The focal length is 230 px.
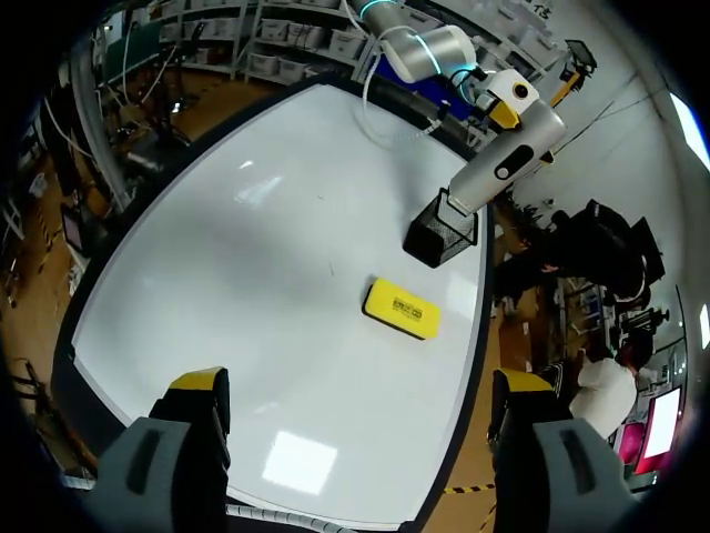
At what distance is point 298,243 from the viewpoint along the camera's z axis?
31.8 centimetres

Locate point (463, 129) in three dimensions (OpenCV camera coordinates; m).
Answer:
(0.865, -1.201, 1.574)

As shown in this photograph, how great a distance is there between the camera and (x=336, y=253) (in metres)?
0.333

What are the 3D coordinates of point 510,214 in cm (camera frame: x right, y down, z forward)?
(168.8, -63.9, 218.6)

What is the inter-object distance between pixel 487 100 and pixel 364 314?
0.318 metres

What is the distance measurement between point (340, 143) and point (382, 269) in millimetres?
285

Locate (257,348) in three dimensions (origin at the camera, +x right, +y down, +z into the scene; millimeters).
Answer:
(-121, 90, 247)

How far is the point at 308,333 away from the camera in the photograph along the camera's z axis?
0.276m

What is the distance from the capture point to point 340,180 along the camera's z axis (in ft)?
1.284

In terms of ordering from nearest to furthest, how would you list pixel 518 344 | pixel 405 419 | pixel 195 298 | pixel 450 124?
1. pixel 195 298
2. pixel 405 419
3. pixel 518 344
4. pixel 450 124

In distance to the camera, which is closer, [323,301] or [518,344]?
[323,301]

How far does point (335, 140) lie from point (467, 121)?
5.364 ft

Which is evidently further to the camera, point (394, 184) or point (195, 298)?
point (394, 184)

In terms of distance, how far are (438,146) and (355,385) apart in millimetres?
641

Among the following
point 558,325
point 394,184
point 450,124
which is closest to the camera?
point 394,184

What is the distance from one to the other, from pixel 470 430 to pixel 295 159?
5.293ft

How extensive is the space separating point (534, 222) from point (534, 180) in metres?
0.538

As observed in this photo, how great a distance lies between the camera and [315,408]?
0.242m

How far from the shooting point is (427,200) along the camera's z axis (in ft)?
1.491

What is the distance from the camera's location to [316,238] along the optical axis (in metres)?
0.332

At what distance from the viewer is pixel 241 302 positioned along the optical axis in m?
0.260

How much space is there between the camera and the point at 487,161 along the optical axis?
0.712 ft

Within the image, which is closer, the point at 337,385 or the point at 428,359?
the point at 337,385
